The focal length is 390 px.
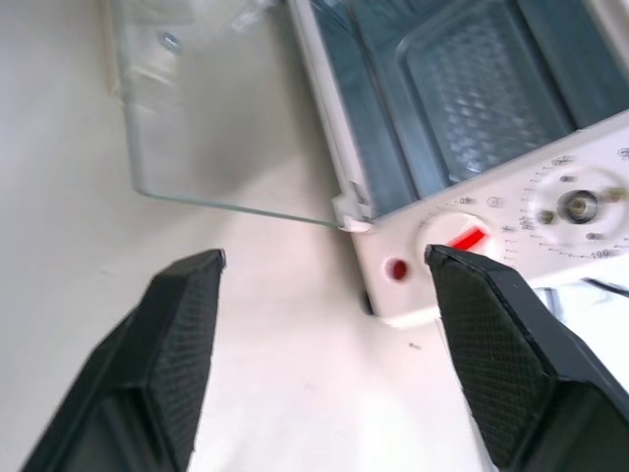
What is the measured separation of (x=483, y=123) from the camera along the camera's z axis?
1.275 feet

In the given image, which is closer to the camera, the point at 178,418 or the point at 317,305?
the point at 178,418

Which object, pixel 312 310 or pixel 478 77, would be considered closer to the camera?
pixel 312 310

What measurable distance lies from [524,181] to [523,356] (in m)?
0.170

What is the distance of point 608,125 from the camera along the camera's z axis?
0.187m

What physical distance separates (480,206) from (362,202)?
0.224 ft

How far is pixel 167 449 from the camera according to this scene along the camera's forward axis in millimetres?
64

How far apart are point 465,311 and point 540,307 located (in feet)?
0.051

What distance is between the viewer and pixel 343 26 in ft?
1.342

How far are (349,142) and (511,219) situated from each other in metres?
0.107

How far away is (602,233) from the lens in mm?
184

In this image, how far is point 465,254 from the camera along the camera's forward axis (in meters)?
0.090

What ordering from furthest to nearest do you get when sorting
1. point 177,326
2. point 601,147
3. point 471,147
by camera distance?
point 471,147 → point 601,147 → point 177,326

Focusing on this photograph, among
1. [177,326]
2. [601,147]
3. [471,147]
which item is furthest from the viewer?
[471,147]

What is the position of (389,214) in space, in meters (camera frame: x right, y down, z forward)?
(0.050, -0.013, 0.242)

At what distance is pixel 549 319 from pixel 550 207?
0.158 metres

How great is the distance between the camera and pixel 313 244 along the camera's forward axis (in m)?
0.271

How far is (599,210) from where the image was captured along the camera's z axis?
186 mm

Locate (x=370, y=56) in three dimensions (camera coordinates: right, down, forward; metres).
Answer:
(0.066, -0.197, 0.421)

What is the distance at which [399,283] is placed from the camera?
0.231 meters

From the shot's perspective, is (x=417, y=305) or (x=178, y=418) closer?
(x=178, y=418)

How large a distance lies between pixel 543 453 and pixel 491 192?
175 mm

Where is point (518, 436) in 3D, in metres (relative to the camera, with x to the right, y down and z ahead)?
(0.034, 0.033, 0.063)
